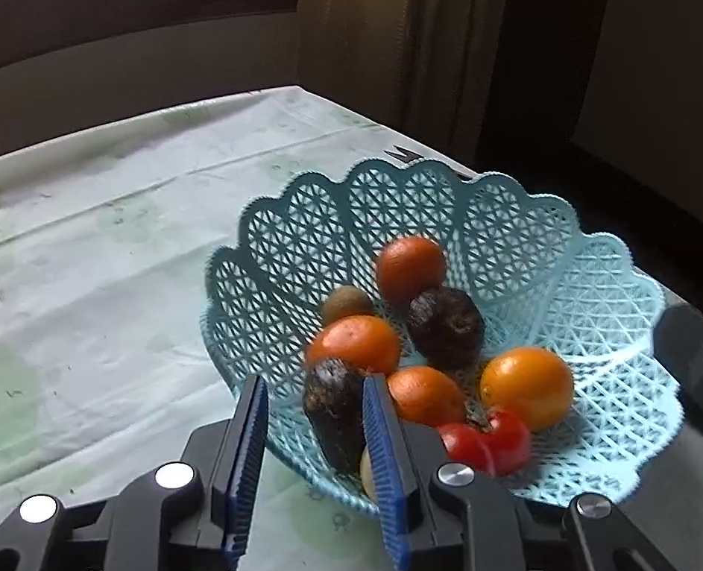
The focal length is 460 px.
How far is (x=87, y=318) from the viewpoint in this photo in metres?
0.22

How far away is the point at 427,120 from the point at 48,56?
724 mm

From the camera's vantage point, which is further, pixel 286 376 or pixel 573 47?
pixel 573 47

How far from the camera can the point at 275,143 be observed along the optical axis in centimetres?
39.7

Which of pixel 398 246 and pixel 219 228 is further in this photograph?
pixel 219 228

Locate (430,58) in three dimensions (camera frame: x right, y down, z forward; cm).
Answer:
(15.9, -43.4, 79.9)

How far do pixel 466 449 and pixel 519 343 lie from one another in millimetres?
115

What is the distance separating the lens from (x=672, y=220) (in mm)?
1852

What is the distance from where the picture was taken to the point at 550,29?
1.42m

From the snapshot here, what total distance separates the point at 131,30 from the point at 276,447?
689 mm

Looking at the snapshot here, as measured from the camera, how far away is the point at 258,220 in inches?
8.54

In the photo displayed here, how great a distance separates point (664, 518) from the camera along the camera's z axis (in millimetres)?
161

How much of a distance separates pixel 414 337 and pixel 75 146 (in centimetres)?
33.9

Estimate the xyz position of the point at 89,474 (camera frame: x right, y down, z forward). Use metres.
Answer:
(-0.107, 0.080, 0.157)

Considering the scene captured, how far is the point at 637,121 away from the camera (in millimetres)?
1898

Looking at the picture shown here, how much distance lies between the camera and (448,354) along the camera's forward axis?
20.6 cm

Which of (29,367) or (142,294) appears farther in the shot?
(142,294)

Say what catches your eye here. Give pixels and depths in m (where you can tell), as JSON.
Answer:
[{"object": "red tomato", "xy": [488, 441]}, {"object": "light blue lattice basket", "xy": [604, 301], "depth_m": 0.220}, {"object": "dark avocado", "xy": [333, 420], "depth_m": 0.137}, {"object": "kiwi", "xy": [348, 303], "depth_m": 0.216}]
